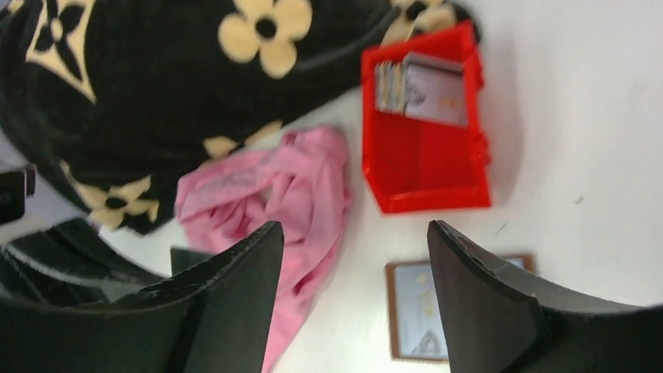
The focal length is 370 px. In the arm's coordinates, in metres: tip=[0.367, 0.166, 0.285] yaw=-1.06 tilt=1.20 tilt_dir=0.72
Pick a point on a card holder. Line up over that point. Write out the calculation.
Card holder: pixel (412, 307)
Where the gripper would land: (479, 260)
Gap right in the image: about -0.073 m
Gap up in the image: about -0.047 m
Image right, in the arm's axes = (cos(yaw), sin(yaw)) = (cos(-1.06), sin(-1.06)) = (0.489, -0.872)
Image up, in the arm's axes = (-sin(yaw), cos(yaw)) = (0.872, 0.489)
Move = gap right * image right + gap up * image up = -0.073 * (0.489, -0.872) + (-0.047) * (0.872, 0.489) = (-0.077, 0.041) m
New position = tip + move = (0.367, 0.166) + (-0.077, 0.041) = (0.290, 0.207) m
Length of the move = sqrt((-0.077)^2 + 0.041^2) = 0.087 m
Lined up to begin with (within 0.02 m)? 0.087 >= 0.02, so no
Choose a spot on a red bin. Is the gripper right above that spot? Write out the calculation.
Red bin: pixel (424, 163)
Where the gripper would land: (479, 260)
Gap right in the image: about -0.053 m
Gap up in the image: about 0.112 m
Image right, in the arm's axes = (cos(yaw), sin(yaw)) = (cos(-1.06), sin(-1.06)) = (0.489, -0.872)
Image up, in the arm's axes = (-sin(yaw), cos(yaw)) = (0.872, 0.489)
Move = gap right * image right + gap up * image up = -0.053 * (0.489, -0.872) + 0.112 * (0.872, 0.489) = (0.072, 0.101) m
New position = tip + move = (0.367, 0.166) + (0.072, 0.101) = (0.439, 0.267) m
Length of the move = sqrt(0.072^2 + 0.101^2) = 0.124 m
Lined up (within 0.02 m)? 0.124 >= 0.02, so no
